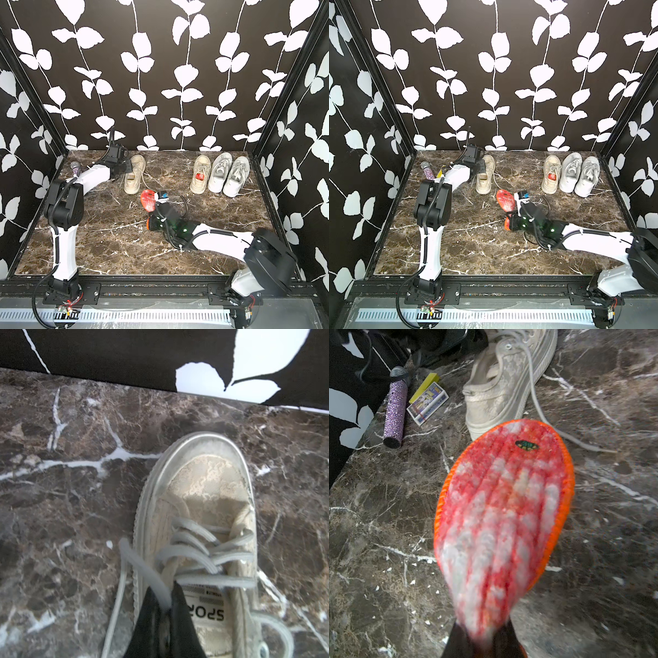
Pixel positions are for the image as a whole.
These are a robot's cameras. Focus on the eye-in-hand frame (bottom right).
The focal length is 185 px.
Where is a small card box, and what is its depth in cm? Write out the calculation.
Pixel: (427, 401)
Edges: (412, 418), (442, 388)
Size in the image = √((442 - 412)² + (418 - 388)²) = 42 px
True size ≈ 8.8 cm
Depth = focal length × true size / size in the image = 185 × 8.8 / 42 = 38.8 cm
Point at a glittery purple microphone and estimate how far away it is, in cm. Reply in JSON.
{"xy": [395, 408], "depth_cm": 42.0}
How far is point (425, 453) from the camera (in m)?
0.365
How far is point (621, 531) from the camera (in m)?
0.184
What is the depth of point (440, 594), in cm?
23.6
